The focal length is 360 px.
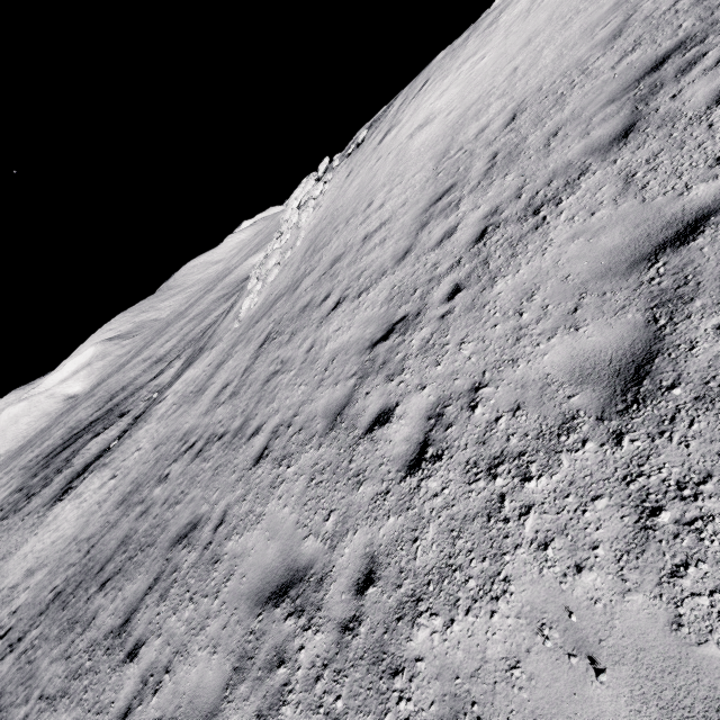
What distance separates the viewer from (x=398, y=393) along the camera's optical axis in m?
5.21

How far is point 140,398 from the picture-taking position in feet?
130

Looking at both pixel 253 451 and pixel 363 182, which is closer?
pixel 253 451

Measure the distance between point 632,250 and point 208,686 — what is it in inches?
274

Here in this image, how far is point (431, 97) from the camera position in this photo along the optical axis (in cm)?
1330

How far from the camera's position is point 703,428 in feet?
8.14

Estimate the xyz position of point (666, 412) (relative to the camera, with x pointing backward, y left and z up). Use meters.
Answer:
(-2.69, -2.29, -0.39)

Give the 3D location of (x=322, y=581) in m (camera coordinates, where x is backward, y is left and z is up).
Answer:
(-4.09, 0.43, -2.51)

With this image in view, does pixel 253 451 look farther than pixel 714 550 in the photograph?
Yes

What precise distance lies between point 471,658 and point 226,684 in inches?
127

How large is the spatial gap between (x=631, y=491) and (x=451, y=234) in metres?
5.68

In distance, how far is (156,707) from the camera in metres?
4.79

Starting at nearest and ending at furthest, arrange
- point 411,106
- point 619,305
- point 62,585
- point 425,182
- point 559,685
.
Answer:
point 559,685
point 619,305
point 425,182
point 62,585
point 411,106

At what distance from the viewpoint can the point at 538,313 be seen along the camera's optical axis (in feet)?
13.8

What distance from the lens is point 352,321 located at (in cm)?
796

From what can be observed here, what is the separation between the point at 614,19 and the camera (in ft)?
25.0

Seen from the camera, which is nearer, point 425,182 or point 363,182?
point 425,182

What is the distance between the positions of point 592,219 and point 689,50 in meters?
3.42

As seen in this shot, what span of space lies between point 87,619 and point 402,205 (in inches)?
513

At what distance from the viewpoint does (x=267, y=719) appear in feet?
11.5

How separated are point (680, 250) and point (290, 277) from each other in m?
13.4

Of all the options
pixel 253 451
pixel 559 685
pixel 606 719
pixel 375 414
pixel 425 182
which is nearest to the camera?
pixel 606 719

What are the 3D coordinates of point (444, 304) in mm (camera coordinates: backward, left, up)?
(-5770, -1361, 892)
